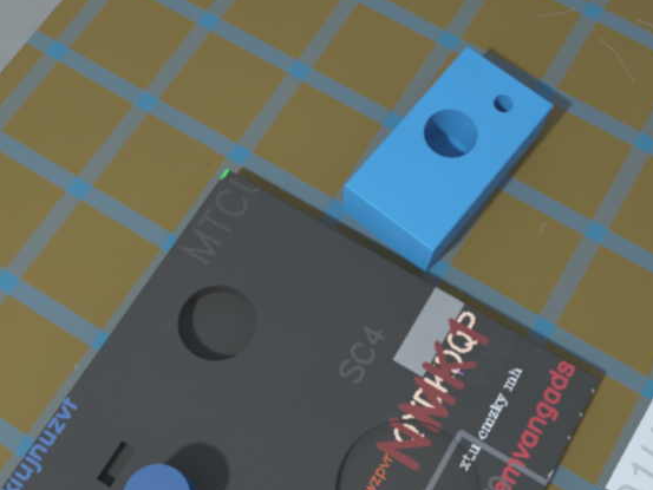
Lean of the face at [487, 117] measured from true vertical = 90 deg
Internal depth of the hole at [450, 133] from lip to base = 2 centimeters
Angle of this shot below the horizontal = 70 deg
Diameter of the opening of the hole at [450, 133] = 2 centimeters
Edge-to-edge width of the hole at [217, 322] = 3 centimeters
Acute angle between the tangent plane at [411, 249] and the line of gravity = 0 deg
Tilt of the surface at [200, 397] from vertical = 90 deg
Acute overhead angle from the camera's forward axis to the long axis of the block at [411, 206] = 38 deg
